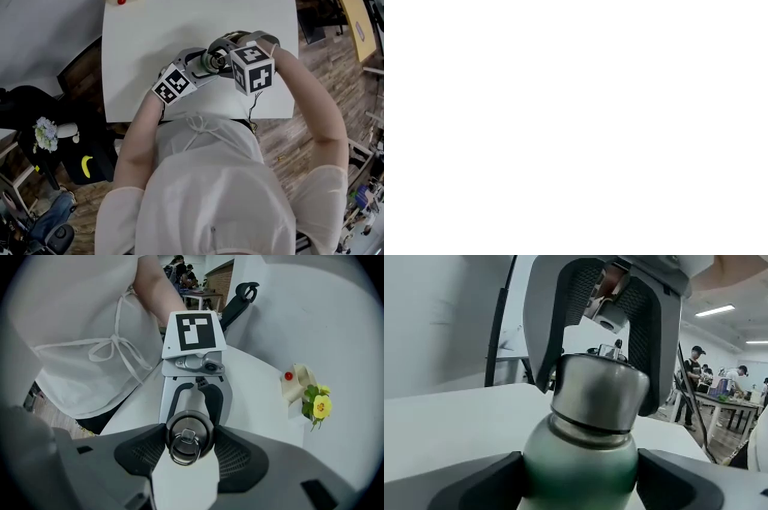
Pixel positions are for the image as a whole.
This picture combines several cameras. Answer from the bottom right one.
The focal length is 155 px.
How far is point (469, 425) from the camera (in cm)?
22.8
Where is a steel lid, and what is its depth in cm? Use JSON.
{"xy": [596, 388], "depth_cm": 7.7}
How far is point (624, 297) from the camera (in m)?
0.12
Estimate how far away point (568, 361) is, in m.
0.09
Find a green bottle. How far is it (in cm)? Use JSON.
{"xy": [574, 471], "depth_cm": 7.3}
